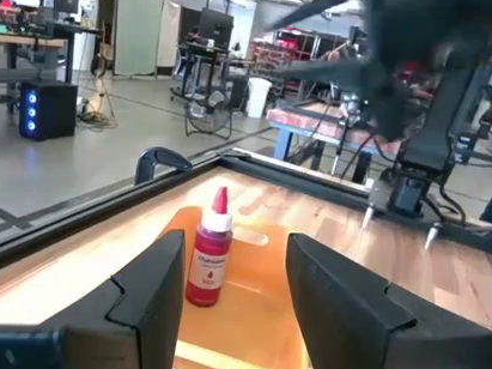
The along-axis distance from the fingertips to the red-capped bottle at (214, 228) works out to 8.9 inches.
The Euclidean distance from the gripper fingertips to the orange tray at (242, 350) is 10.5 inches.
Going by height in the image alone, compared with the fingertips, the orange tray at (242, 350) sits lower.
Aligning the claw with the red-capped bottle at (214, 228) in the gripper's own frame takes 0.2 inches left and 4.1 inches down.
